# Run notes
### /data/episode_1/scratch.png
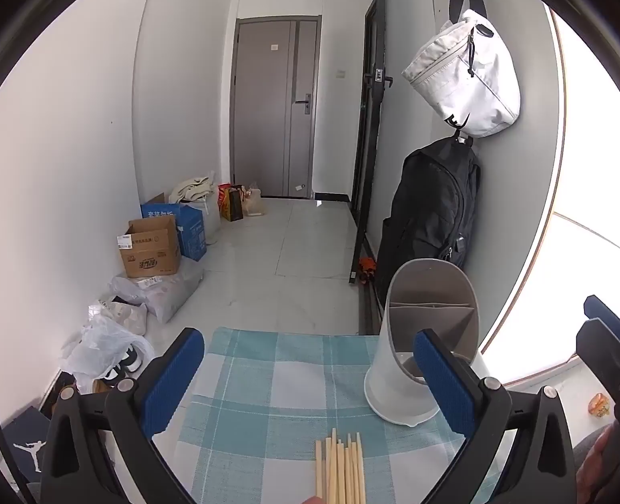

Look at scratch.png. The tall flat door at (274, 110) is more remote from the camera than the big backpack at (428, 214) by one hundred sixty-seven centimetres.
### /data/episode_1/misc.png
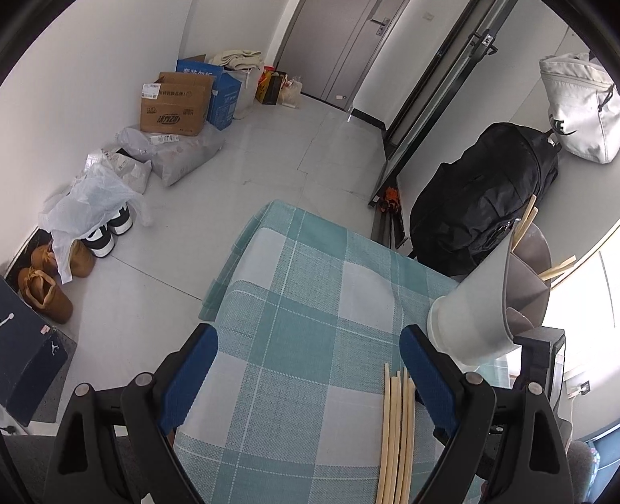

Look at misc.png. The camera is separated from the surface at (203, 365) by nine centimetres.
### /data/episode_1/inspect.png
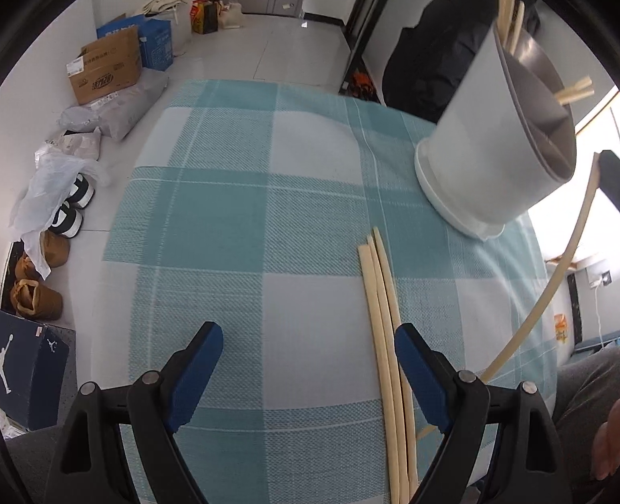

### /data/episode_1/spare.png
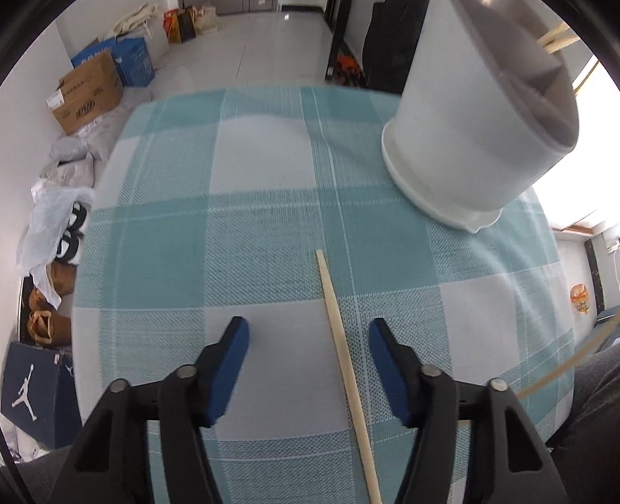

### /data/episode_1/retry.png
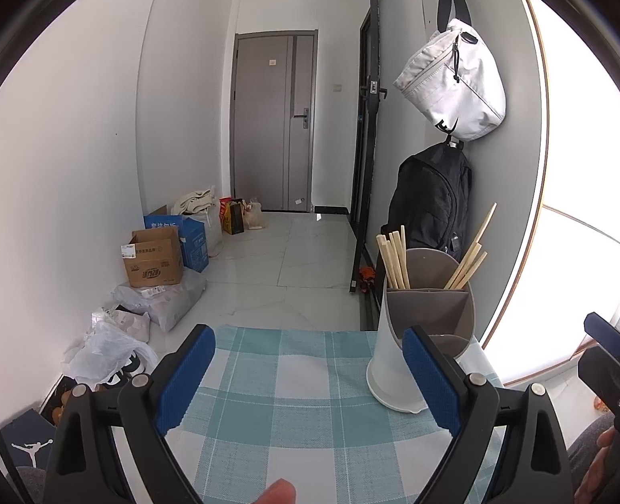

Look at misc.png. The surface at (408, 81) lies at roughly one hundred seventy-four centimetres from the camera.
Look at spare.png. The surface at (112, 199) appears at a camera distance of fourteen centimetres.
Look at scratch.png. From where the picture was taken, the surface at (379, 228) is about one hundred thirty-two centimetres away.
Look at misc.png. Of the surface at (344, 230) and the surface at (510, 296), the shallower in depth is the surface at (510, 296).
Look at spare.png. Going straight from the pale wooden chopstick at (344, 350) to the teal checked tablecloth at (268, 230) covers eight centimetres.
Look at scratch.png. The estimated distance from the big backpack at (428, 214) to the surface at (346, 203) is two hundred eight centimetres.
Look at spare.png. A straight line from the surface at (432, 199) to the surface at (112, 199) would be twenty-two centimetres long.
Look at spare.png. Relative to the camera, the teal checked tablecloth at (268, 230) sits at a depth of fourteen centimetres.
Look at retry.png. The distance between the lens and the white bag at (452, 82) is thirty-two centimetres.
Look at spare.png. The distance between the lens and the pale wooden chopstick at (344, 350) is twelve centimetres.
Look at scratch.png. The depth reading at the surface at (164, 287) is ninety centimetres.
